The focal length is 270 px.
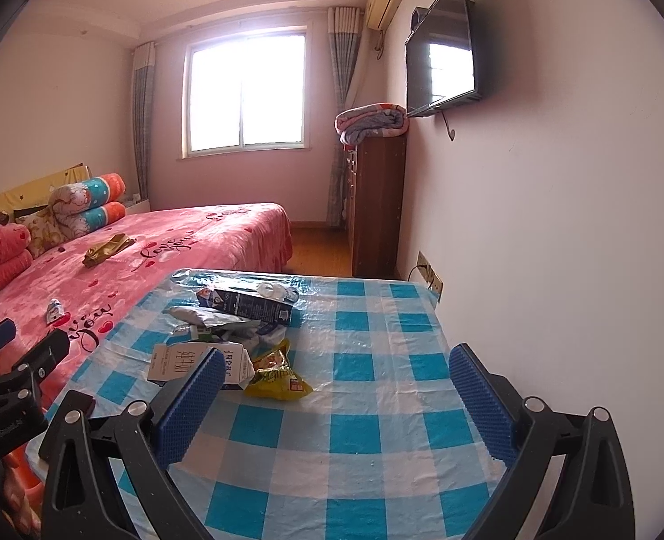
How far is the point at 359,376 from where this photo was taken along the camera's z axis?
0.35 metres

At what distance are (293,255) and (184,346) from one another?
1.94 metres

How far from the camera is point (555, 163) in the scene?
1.220ft

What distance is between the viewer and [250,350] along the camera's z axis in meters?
0.37

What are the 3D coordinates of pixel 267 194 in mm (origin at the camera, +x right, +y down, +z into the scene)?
(-676, -793, 2767)

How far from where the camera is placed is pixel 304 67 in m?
2.18

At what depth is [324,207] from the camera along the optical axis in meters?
2.82

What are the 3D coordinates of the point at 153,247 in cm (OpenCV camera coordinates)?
(-81.9, -10.4, 106.9)

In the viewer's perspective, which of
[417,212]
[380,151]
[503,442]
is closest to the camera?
[503,442]

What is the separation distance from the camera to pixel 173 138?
2460mm

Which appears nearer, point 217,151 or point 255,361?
point 255,361

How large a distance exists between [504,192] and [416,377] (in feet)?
1.74

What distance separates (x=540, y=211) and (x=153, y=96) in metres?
3.62

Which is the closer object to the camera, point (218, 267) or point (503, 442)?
point (503, 442)

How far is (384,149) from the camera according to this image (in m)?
1.55

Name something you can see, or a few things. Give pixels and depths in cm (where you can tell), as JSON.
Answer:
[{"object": "grey foil bag", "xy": [203, 315], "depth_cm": 35.6}, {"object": "white milk carton", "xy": [186, 363]}, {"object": "dark blue carton", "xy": [248, 305], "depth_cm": 41.6}, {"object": "blue-checked table", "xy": [373, 427], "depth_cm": 27.8}, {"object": "socket", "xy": [429, 272], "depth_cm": 119.2}, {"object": "yellow snack bag", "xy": [277, 375], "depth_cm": 30.7}]

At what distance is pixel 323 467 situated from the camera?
230 mm

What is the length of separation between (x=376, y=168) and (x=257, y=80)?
1.89m
